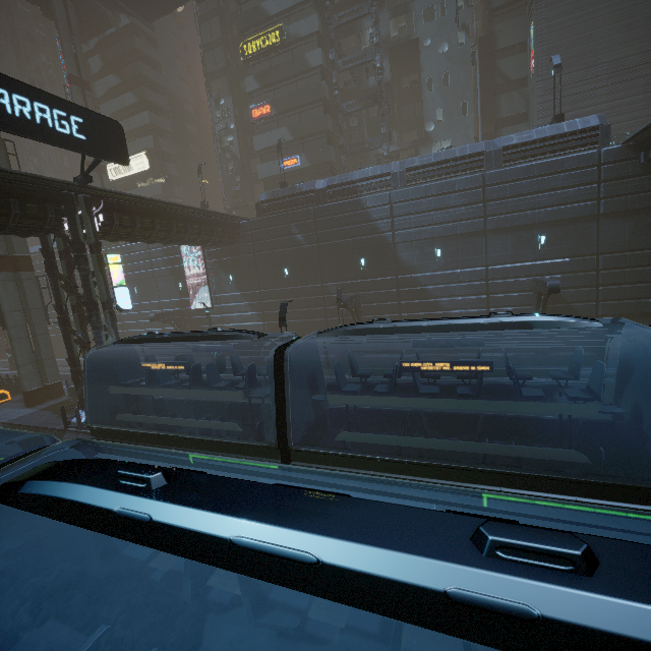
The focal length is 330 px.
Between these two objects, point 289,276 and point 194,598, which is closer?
point 194,598

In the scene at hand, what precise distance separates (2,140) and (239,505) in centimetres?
3128

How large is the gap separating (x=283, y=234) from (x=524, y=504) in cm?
2405

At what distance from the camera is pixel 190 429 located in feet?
40.3

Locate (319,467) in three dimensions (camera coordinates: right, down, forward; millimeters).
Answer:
(-146, 3692, 8469)

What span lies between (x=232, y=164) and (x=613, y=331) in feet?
132

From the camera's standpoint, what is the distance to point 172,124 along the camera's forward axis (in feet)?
154

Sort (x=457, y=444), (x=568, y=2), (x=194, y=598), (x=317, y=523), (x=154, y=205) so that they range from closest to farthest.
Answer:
(x=317, y=523) → (x=194, y=598) → (x=457, y=444) → (x=154, y=205) → (x=568, y=2)

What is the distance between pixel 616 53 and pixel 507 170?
56.6 ft

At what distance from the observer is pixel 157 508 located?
2355 mm

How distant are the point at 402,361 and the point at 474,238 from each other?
18.0m

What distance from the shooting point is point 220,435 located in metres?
10.3

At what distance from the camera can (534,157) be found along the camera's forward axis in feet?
66.4

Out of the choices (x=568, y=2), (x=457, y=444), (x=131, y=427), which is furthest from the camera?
(x=568, y=2)

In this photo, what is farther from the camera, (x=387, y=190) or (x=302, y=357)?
(x=387, y=190)

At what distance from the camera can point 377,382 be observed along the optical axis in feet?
31.4

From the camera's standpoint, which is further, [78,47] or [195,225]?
[78,47]

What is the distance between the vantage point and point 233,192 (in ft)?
132

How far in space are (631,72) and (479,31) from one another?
88.5 feet

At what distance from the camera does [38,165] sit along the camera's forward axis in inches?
2233

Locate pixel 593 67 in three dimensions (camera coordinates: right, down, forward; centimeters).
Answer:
(2159, -2077, 2622)

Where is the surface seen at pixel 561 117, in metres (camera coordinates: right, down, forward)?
(15.29, -13.45, 21.05)

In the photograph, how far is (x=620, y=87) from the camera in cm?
2586
